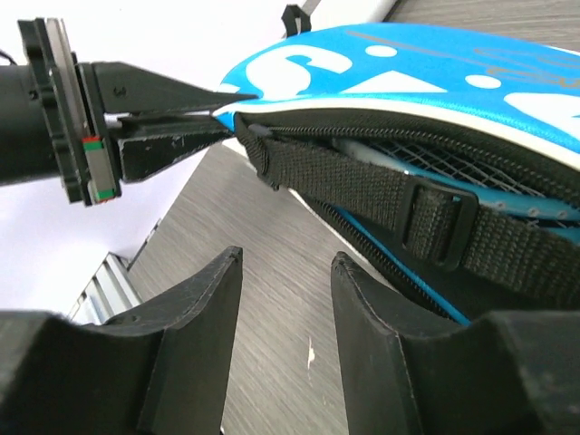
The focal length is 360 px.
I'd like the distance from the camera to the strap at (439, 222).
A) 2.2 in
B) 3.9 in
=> B) 3.9 in
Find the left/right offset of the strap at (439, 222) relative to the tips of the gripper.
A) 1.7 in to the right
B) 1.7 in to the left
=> A) 1.7 in to the right
